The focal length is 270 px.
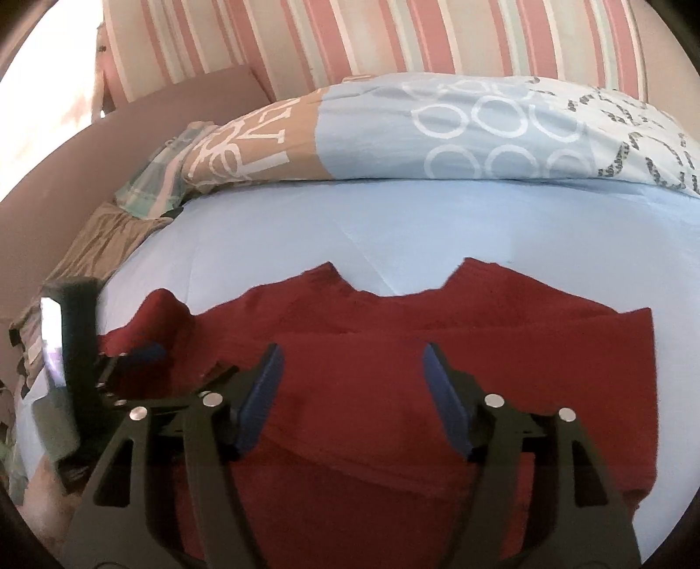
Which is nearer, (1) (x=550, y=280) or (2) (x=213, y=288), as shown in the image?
(1) (x=550, y=280)

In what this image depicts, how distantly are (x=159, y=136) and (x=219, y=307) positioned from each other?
3.584 ft

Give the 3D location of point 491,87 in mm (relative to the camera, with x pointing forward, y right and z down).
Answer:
(375, 276, -377)

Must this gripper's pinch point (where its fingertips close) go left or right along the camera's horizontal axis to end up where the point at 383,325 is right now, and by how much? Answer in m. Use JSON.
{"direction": "right", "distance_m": 0.026}

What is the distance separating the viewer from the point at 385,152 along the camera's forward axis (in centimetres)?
41.4

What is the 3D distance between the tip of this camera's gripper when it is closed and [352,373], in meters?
0.067

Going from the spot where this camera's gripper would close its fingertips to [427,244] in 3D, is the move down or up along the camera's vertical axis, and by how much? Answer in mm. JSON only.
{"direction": "up", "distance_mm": 77}

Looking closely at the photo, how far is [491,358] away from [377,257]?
0.171m

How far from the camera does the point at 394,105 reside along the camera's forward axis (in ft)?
1.301

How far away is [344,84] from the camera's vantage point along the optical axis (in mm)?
498

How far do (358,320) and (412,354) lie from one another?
6.0cm

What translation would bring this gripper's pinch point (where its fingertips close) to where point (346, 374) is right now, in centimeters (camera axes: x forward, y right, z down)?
(6.0, -0.4, 3.2)

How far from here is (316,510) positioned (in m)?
0.118

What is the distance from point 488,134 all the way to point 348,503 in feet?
1.524

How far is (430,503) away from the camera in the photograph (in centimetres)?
10.7

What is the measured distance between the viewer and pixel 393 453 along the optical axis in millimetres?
136

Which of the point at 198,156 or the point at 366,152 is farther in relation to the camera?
the point at 198,156

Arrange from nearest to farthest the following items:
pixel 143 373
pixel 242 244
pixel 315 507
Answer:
pixel 315 507
pixel 143 373
pixel 242 244

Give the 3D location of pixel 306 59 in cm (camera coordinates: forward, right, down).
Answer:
(110.4, -24.3, -121.7)

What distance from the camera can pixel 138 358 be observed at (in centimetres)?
17.7

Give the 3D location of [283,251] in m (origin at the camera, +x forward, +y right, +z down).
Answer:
(0.358, -0.091, -0.039)

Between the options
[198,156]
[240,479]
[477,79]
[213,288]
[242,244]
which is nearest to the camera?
[240,479]

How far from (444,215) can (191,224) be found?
1.891 feet

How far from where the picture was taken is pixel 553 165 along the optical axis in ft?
0.987

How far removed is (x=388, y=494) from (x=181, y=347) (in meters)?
0.249

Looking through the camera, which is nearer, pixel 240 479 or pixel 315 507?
pixel 315 507

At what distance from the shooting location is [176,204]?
763 millimetres
